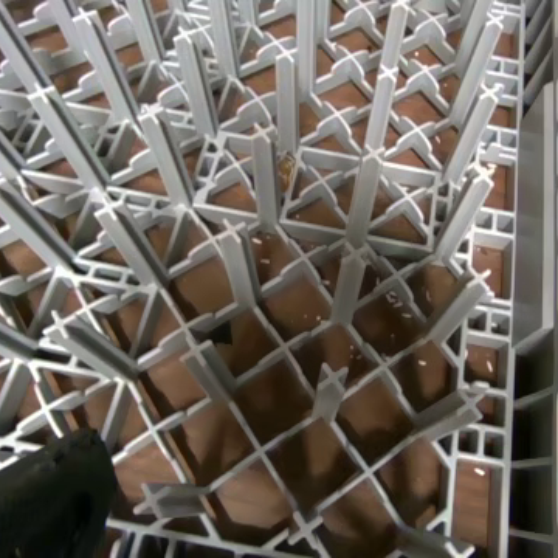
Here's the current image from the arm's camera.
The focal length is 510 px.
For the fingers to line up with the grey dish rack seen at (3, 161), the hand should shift 196 mm left.
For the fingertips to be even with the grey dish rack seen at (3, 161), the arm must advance 220 mm.
